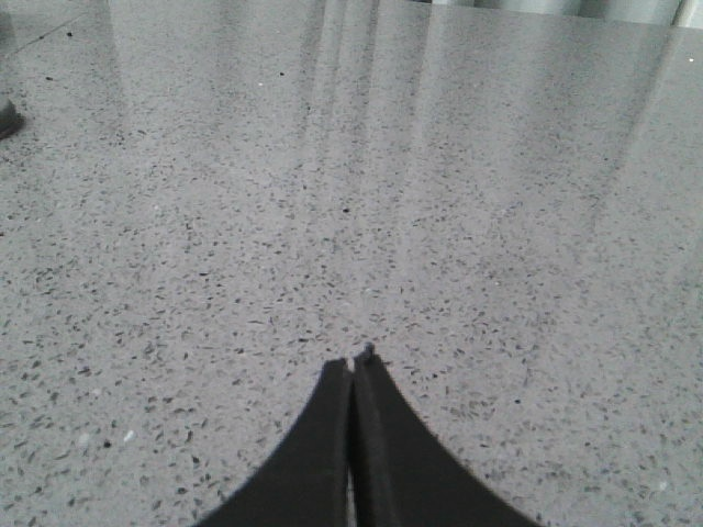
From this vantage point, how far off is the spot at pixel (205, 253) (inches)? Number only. 8.8
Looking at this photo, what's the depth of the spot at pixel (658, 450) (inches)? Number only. 6.7
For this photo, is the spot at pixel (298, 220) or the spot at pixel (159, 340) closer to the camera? spot at pixel (159, 340)
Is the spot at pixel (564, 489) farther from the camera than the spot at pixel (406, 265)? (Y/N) N
